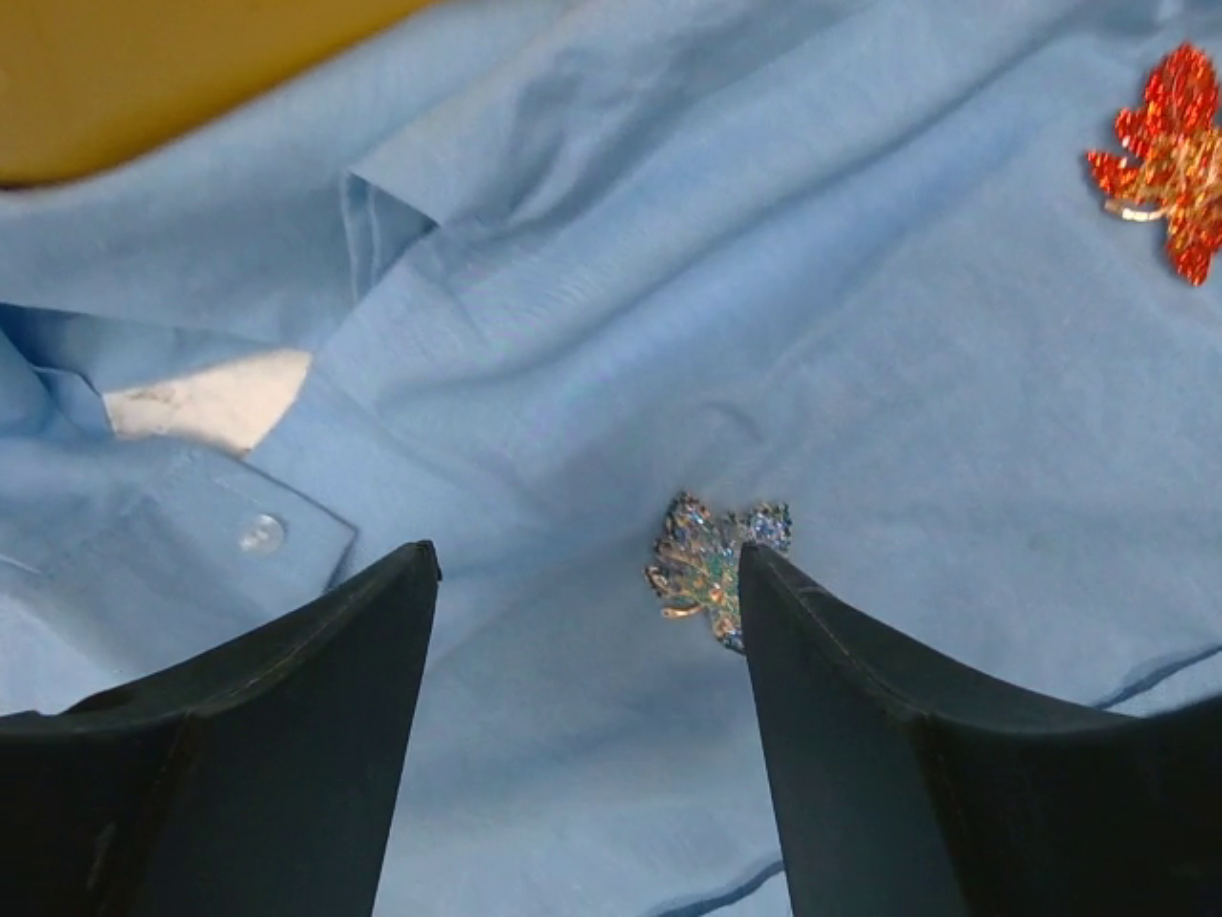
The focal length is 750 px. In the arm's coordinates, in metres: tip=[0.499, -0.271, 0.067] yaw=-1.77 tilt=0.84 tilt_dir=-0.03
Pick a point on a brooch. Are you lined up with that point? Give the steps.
Brooch: pixel (694, 577)
Where the gripper would land if lowered straight down: (615, 537)
Gap right in the image ~ 0.019 m
Gap up in the image ~ -0.009 m
Image right, in the arm's axes = (cos(yaw), sin(yaw)) = (cos(-1.77), sin(-1.77)) = (-0.198, -0.980)
Image up, in the arm's axes = (-sin(yaw), cos(yaw)) = (0.980, -0.198)
Move = gap right * image right + gap up * image up = 0.019 * (-0.198, -0.980) + (-0.009) * (0.980, -0.198) = (-0.013, -0.017) m
New position = tip + move = (0.499, -0.271) + (-0.013, -0.017) = (0.486, -0.288) m
Distance to move = sqrt((-0.013)**2 + (-0.017)**2) = 0.021 m
Lined up (within 0.02 m)? 0.021 >= 0.02, so no
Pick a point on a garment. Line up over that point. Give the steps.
Garment: pixel (600, 256)
Where the gripper would land if lowered straight down: (615, 537)
Gap right in the image ~ 0.000 m
Gap up in the image ~ 0.063 m
Image right, in the arm's axes = (cos(yaw), sin(yaw)) = (cos(-1.77), sin(-1.77)) = (-0.198, -0.980)
Image up, in the arm's axes = (-sin(yaw), cos(yaw)) = (0.980, -0.198)
Move = gap right * image right + gap up * image up = 0.000 * (-0.198, -0.980) + 0.063 * (0.980, -0.198) = (0.062, -0.012) m
New position = tip + move = (0.499, -0.271) + (0.062, -0.012) = (0.561, -0.283) m
Distance to move = sqrt(0.062**2 + (-0.012)**2) = 0.063 m
Lined up to begin with (within 0.02 m)? 0.063 >= 0.02, so no
